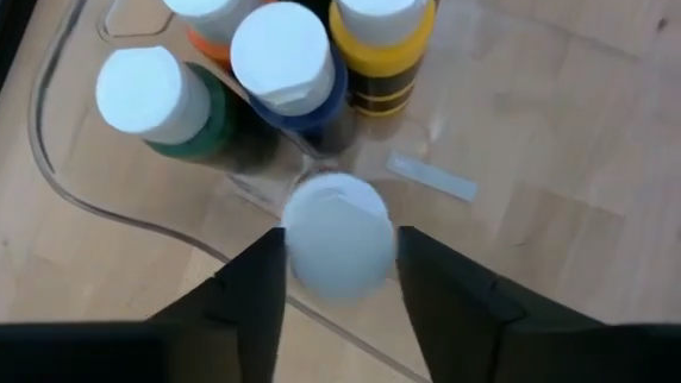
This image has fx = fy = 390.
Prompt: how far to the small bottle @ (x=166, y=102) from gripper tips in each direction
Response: left 4.5 centimetres, up 3.9 centimetres, forward 0.0 centimetres

